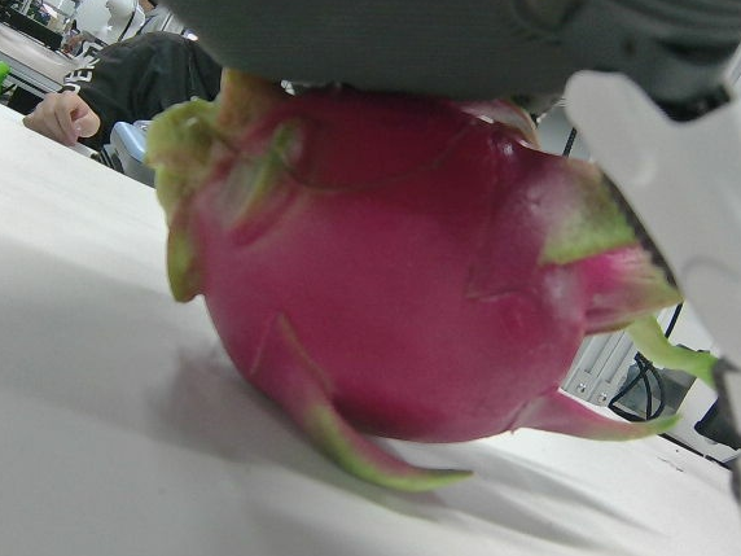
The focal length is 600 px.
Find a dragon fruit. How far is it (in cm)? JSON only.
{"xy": [404, 270], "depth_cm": 13.3}
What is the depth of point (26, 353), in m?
0.123
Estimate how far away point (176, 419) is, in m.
0.131
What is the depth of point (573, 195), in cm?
13.5
